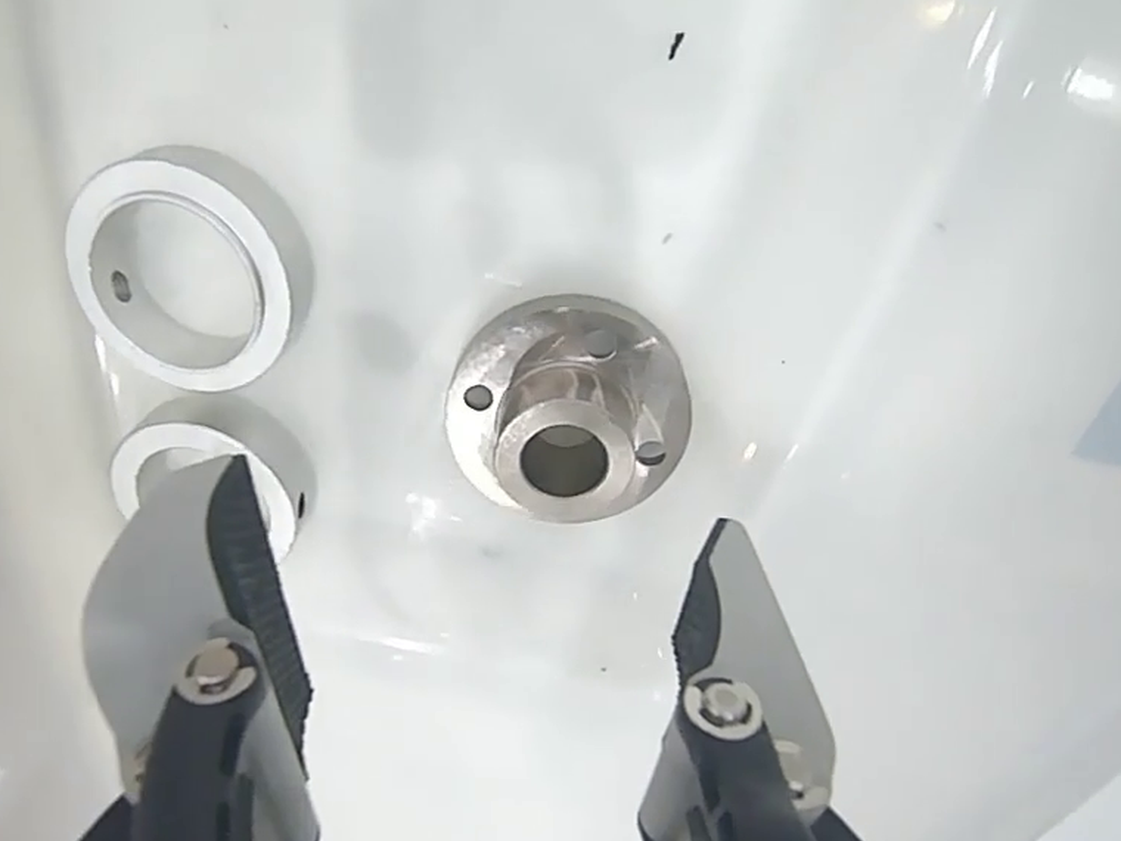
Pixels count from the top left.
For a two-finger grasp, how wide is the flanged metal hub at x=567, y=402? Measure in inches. 2.1 in
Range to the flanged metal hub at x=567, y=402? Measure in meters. 0.142 m
